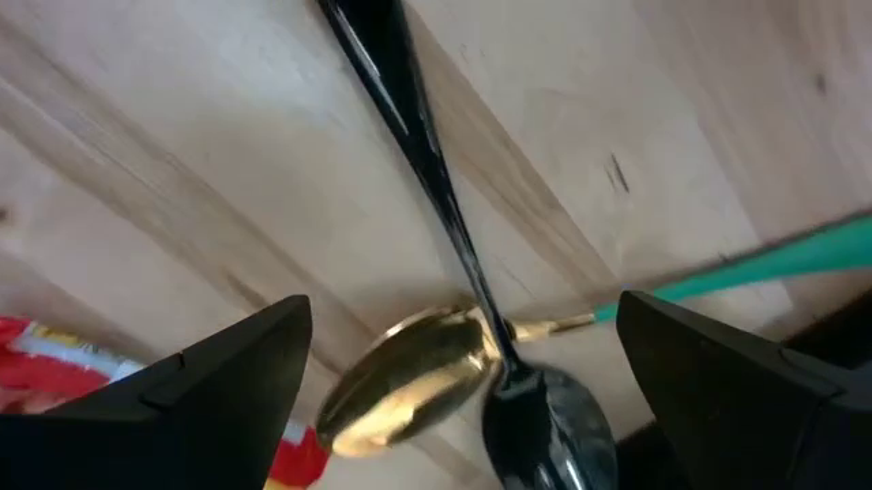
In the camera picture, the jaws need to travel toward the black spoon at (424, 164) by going up.
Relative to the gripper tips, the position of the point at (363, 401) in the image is lower.
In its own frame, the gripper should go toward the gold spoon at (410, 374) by 0.02 metres to the left and 0.03 metres down.
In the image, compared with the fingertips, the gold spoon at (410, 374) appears lower.
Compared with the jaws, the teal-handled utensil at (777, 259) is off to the right.
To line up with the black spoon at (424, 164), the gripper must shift left.
